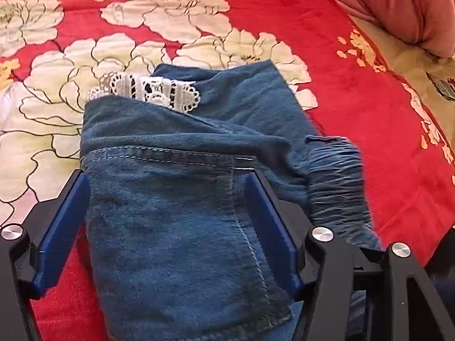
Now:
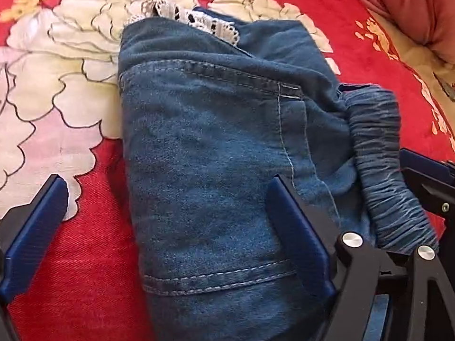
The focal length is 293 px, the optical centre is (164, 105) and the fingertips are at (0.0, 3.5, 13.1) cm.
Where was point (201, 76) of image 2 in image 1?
[151, 160]
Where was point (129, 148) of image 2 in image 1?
[89, 232]
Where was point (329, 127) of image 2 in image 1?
[286, 196]
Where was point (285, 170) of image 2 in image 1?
[237, 240]
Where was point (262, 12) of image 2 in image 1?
[234, 50]
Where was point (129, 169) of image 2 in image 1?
[90, 250]
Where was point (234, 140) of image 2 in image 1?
[183, 220]
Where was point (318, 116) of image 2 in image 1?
[274, 186]
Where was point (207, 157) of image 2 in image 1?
[154, 241]
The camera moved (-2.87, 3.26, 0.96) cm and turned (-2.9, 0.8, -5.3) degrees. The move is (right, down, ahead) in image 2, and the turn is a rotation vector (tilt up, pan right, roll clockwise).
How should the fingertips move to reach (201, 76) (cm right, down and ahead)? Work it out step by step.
Same point in image 1: (151, 160)
Lens distortion: small
With the camera's turn undone = (151, 160) rotated by (2.9, -0.8, 5.3) degrees = (143, 143)
Parallax in y = 143 - 76 = 67 px
Pixels from centre = 143 - 105 = 38 px
Depth = (focal length * move down - pixels from centre * move ahead) / parallax = (293 * 3.26 - 38 * 0.96) / 67 = (955.18 - 36.48) / 67 = 918.7 / 67 = 13.7 cm
Right of the camera = (x - centre x) * depth / focal length = (201 - 164) * 13.7 / 293 = 1.7 cm
Down from the camera = (y - centre y) * depth / focal length = (76 - 105) * 13.7 / 293 = -1.4 cm
From the fingertips = (right, down, depth) - fingertips = (1.7, -1.4, 13.7) - (0.0, 3.5, 13.1) = (1.7, -4.9, 0.6) cm
Between the fingers? no
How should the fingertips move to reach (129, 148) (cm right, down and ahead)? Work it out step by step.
Same point in image 1: (89, 232)
Lens distortion: too large to triangulate
Depth ≈ 12.0 cm
Right of the camera = (x - centre x) * depth / focal length = (129 - 164) * 12.0 / 293 = -1.4 cm
Down from the camera = (y - centre y) * depth / focal length = (148 - 105) * 12.0 / 293 = 1.8 cm
From the fingertips = (right, down, depth) - fingertips = (-1.4, 1.8, 12.0) - (0.0, 3.5, 13.1) = (-1.4, -1.7, -1.1) cm
Between the fingers? no
